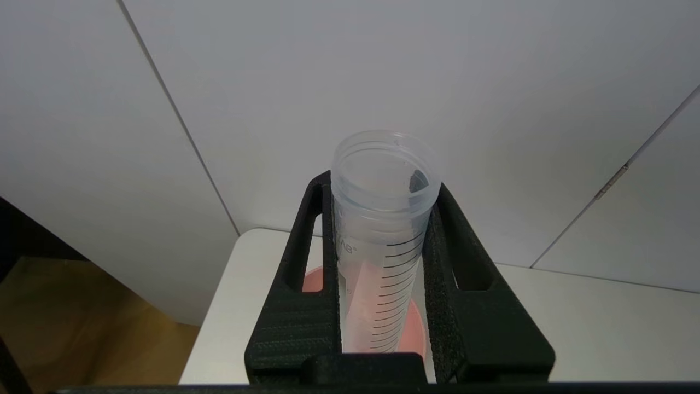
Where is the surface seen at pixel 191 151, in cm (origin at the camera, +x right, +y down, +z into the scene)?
(-16.5, -4.6, 37.3)

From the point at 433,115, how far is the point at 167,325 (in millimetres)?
1223

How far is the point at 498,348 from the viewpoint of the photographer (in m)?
0.065

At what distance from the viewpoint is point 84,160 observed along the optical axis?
41.7 centimetres

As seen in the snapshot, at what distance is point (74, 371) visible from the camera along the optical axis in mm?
1104

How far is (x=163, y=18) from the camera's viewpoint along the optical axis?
25.3 centimetres

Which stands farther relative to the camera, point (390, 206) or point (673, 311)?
point (673, 311)

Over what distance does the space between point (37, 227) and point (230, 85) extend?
2.407 ft

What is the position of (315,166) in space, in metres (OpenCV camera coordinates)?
(-0.031, -0.029, 0.360)

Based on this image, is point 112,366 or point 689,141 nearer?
point 689,141

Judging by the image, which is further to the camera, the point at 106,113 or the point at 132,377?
the point at 132,377

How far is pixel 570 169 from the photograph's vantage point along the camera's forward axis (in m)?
0.304

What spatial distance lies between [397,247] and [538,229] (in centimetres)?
33.5

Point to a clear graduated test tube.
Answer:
[383,218]

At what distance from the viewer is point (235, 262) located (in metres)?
0.471

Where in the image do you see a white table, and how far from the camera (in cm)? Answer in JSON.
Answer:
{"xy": [601, 323], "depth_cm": 41.0}

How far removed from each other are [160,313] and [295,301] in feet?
4.400

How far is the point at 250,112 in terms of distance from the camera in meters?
0.314

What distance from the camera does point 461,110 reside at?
0.275 metres
